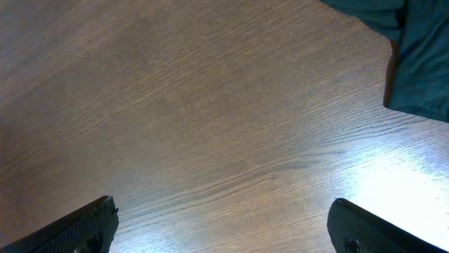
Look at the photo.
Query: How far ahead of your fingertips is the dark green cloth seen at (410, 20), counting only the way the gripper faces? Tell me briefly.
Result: I'd say 197 mm.
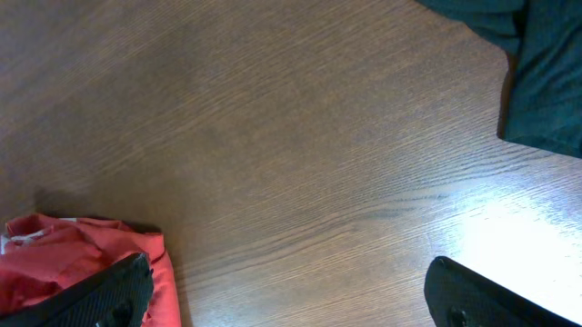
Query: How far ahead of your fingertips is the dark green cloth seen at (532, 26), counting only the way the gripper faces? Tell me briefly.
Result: I'd say 196 mm.
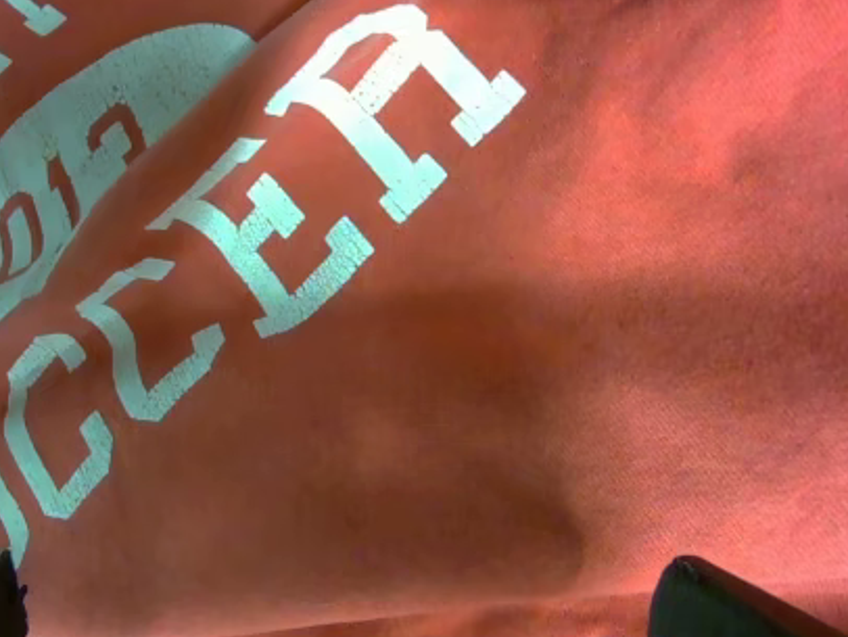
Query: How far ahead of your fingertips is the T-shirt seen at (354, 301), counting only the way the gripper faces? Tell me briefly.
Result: I'd say 68 mm.
